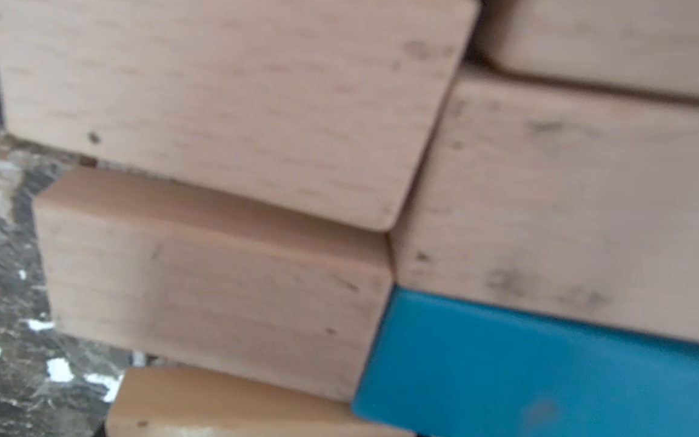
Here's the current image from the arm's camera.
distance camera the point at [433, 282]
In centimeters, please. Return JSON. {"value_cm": 6.6}
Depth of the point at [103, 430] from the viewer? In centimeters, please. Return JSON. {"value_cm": 7.7}
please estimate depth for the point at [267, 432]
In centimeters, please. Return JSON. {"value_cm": 7.8}
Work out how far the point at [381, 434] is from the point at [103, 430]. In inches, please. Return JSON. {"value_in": 2.2}
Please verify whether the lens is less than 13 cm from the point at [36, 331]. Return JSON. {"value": true}
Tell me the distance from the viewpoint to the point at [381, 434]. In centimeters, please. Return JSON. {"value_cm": 8.3}
